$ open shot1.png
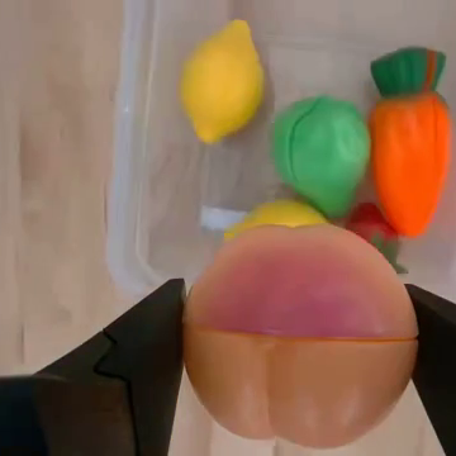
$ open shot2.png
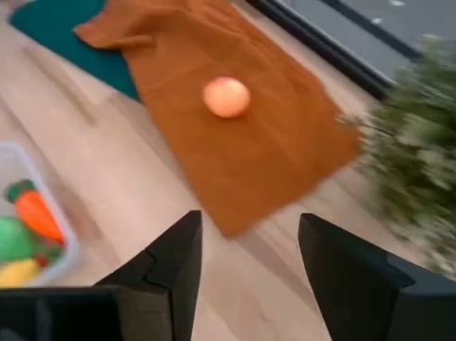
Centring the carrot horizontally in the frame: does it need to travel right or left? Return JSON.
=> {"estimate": "right"}
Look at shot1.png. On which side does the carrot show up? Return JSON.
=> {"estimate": "right"}
